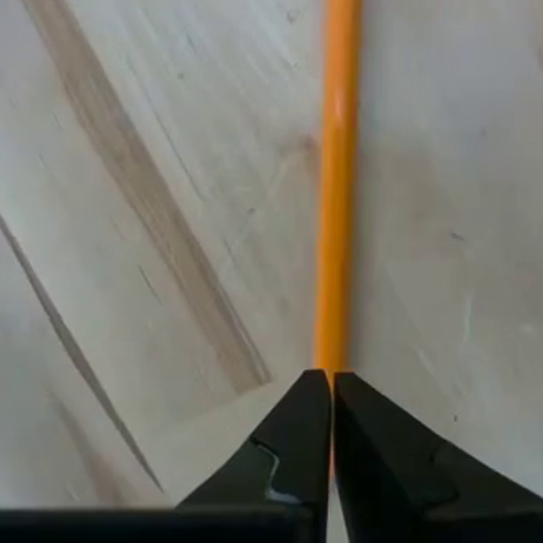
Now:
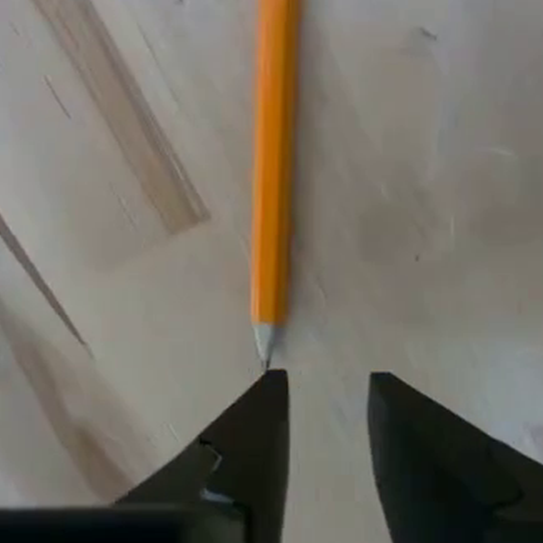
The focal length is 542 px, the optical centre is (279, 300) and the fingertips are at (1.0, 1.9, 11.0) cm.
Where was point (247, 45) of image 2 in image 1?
[307, 244]
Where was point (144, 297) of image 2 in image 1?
[213, 446]
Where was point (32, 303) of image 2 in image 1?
[115, 449]
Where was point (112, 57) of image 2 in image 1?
[196, 254]
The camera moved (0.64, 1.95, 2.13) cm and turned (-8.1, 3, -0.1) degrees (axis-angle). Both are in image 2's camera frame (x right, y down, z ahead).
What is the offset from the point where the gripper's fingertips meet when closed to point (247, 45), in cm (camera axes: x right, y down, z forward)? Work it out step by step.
Same point in image 1: (307, 244)
Lens distortion: small
Without the rotation = (307, 244) rotated by (8.1, -3, 0.1) degrees = (279, 165)
Shift in y = 165 - 45 = 120 px
Pixels from centre = 165 - 300 = -135 px
Depth = (focal length * move down - pixels from centre * move ahead) / shift = (542 * 1.95 - (-135) * 2.13) / 120 = (1056.9 - (-287.55)) / 120 = 1344.45 / 120 = 11.2 cm
Right of the camera = (x - centre x) * depth / focal length = (247 - 279) * 11.2 / 542 = -0.7 cm
Down from the camera = (y - centre y) * depth / focal length = (45 - 300) * 11.2 / 542 = -5.3 cm
Offset = (right, down, depth) - fingertips = (-0.7, -5.3, 11.2) - (1.0, 1.9, 11.0) = (-1.7, -7.2, 0.2) cm
Would the fingertips close on that exact spot? no
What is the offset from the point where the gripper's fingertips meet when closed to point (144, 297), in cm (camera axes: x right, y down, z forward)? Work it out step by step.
Same point in image 1: (213, 446)
Lens distortion: small
Without the rotation = (213, 446) rotated by (8.1, -3, 0.1) degrees = (186, 367)
Shift in y = 367 - 297 = 70 px
Pixels from centre = 367 - 300 = 67 px
Depth = (focal length * move down - pixels from centre * move ahead) / shift = (542 * 1.95 - 67 * 2.13) / 70 = (1056.9 - 142.71) / 70 = 914.19 / 70 = 13.1 cm
Right of the camera = (x - centre x) * depth / focal length = (144 - 279) * 13.1 / 542 = -3.3 cm
Down from the camera = (y - centre y) * depth / focal length = (297 - 300) * 13.1 / 542 = -0.1 cm
Offset = (right, down, depth) - fingertips = (-3.3, -0.1, 13.1) - (1.0, 1.9, 11.0) = (-4.3, -2.0, 2.1) cm
Would the fingertips close on that exact spot? no
